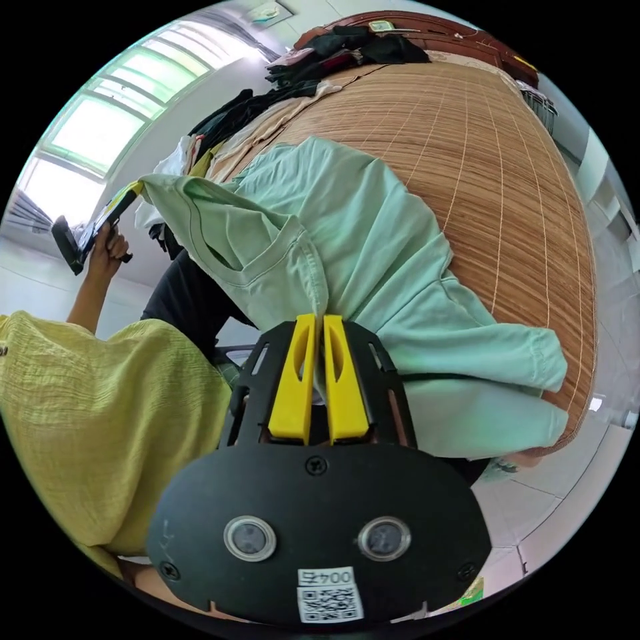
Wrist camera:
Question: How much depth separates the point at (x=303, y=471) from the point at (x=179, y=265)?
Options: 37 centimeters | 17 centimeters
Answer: 37 centimeters

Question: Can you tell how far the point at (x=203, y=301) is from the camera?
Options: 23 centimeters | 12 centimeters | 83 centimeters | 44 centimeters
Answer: 44 centimeters

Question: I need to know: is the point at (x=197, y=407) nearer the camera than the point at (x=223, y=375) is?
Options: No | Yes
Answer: Yes

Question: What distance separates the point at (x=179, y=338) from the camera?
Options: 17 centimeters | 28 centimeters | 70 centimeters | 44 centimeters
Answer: 28 centimeters

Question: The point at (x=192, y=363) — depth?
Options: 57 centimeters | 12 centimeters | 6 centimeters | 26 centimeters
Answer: 26 centimeters

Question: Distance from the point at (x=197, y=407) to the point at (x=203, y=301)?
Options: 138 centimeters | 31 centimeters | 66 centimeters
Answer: 31 centimeters

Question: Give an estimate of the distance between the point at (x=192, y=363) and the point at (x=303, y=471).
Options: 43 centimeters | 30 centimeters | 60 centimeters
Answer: 30 centimeters

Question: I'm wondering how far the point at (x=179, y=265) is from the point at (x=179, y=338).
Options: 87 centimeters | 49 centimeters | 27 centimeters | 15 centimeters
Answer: 27 centimeters

